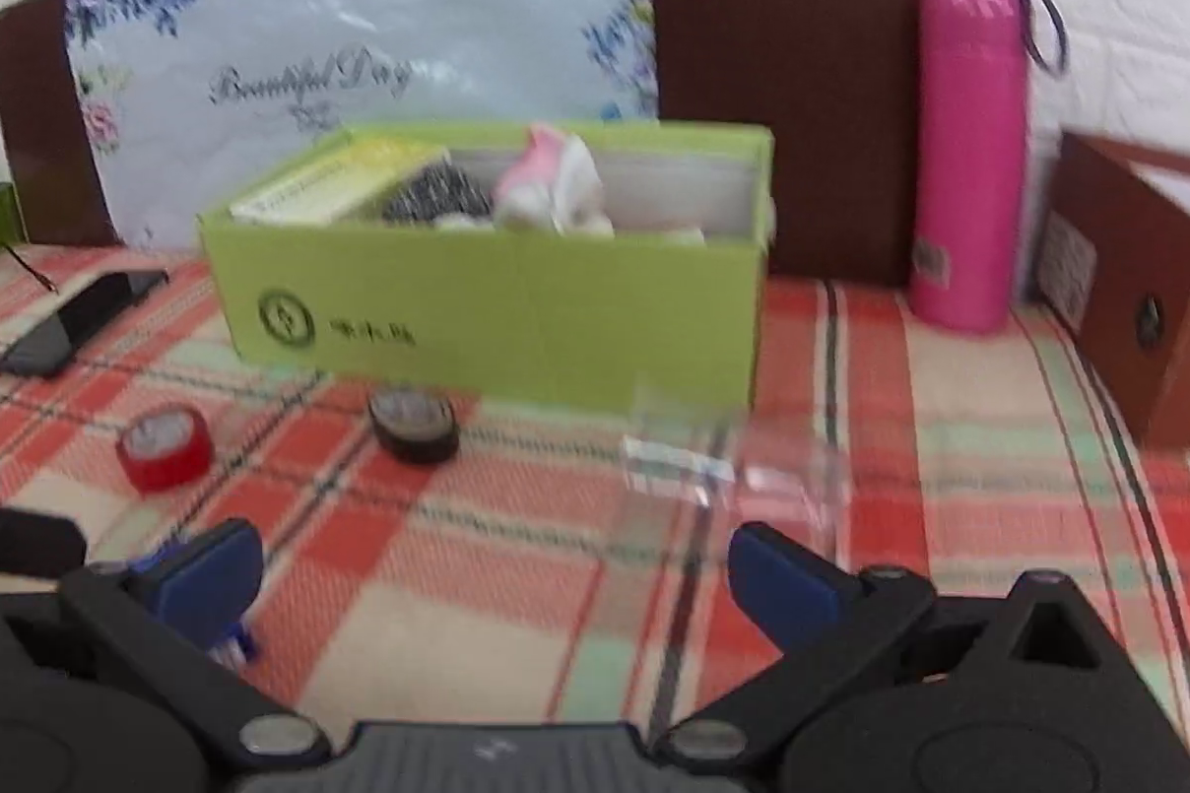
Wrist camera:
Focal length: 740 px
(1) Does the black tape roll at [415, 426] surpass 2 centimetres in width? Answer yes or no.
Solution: Yes
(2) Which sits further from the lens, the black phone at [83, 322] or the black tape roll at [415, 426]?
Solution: black phone
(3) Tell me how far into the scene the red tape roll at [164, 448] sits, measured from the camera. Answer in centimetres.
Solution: 30.9
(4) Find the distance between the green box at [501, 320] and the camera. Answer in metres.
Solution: 0.320
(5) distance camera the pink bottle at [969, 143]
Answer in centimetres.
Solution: 30.7
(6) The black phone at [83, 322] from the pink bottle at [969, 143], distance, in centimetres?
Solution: 55.7
